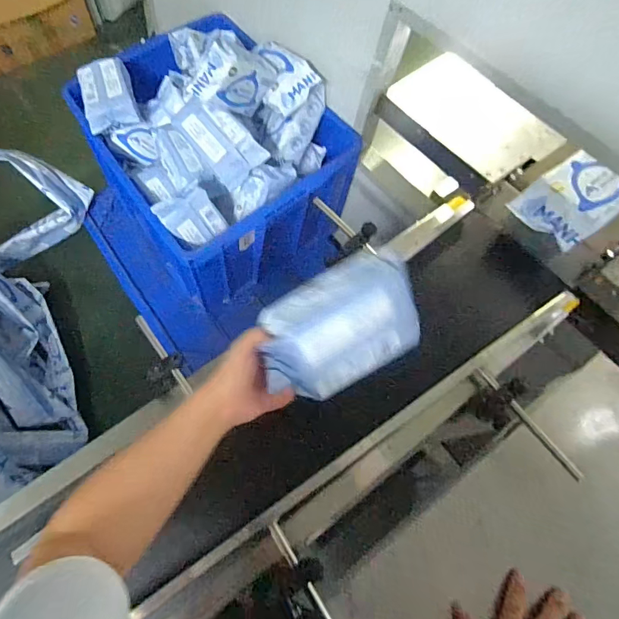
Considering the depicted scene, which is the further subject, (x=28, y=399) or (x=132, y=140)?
(x=28, y=399)

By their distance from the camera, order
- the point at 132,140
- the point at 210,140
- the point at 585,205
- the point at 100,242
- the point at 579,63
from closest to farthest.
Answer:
the point at 579,63, the point at 585,205, the point at 210,140, the point at 132,140, the point at 100,242

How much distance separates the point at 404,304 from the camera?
516 millimetres

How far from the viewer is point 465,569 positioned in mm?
589

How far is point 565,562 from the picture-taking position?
26.92 inches

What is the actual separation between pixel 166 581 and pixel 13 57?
232.8cm

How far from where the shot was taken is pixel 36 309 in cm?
129.9

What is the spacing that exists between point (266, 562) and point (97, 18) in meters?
2.403

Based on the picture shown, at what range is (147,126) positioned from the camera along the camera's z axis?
2.966ft

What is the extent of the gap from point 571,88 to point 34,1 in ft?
7.252

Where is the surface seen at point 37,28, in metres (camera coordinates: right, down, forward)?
(-1.296, -1.337, 1.724)

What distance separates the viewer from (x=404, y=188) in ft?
3.334

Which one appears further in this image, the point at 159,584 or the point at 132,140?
the point at 132,140

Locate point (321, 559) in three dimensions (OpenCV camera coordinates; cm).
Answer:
(0.6, 28.5, 52.9)

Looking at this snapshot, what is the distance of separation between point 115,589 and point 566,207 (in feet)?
2.402

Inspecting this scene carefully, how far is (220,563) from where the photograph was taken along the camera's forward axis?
510 millimetres

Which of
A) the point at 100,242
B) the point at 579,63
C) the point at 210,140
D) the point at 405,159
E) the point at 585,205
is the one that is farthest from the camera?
the point at 405,159

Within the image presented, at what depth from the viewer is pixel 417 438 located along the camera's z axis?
2.012 feet

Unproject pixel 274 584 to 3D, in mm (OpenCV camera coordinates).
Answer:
(-48, 308, 514)

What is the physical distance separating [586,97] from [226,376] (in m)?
0.560

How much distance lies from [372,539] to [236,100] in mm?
765

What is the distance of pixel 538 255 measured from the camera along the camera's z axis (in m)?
0.783

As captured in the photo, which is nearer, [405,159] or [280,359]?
[280,359]
